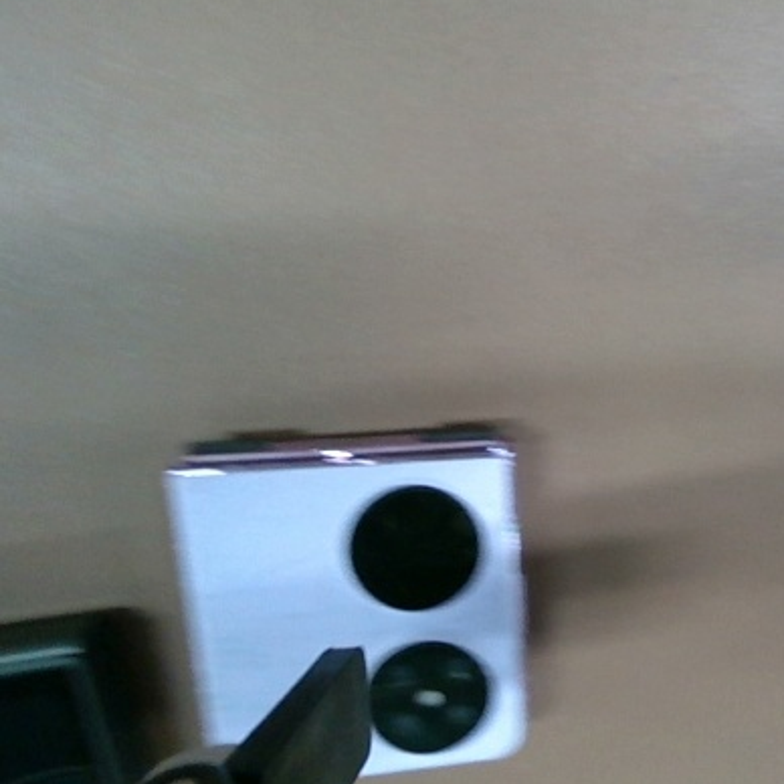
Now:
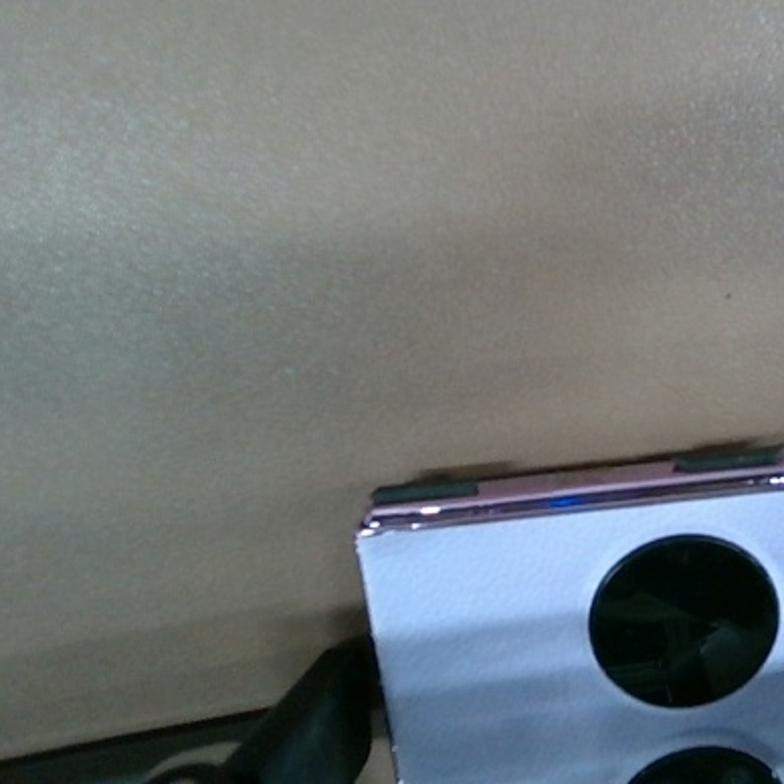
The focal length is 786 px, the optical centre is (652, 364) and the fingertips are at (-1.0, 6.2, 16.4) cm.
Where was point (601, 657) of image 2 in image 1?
[352, 571]
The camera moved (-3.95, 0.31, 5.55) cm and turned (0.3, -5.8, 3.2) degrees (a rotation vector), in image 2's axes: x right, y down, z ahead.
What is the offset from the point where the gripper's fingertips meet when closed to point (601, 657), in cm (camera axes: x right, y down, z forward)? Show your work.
In image 1: (352, 571)
Lens distortion: small
With the camera's turn undone = (352, 571) rotated by (-0.3, 5.8, -3.2) degrees = (451, 583)
Parallax in x = 451 - 601 = -150 px
Pixels from centre = 451 - 652 = -201 px
Depth = (focal length * move right - pixels from centre * move ahead) / parallax = (786 * (-3.95) - (-201) * 5.55) / (-150) = (-3104.7 - (-1115.55)) / (-150) = -1989.15 / (-150) = 13.3 cm
Right of the camera = (x - centre x) * depth / focal length = (601 - 652) * 13.3 / 786 = -0.9 cm
Down from the camera = (y - centre y) * depth / focal length = (657 - 364) * 13.3 / 786 = 5.0 cm
Offset = (right, down, depth) - fingertips = (-0.9, 5.0, 13.3) - (-1.0, 6.2, 16.4) = (0.1, -1.2, -3.1) cm
If I closed now, would that point be between the fingertips? maybe
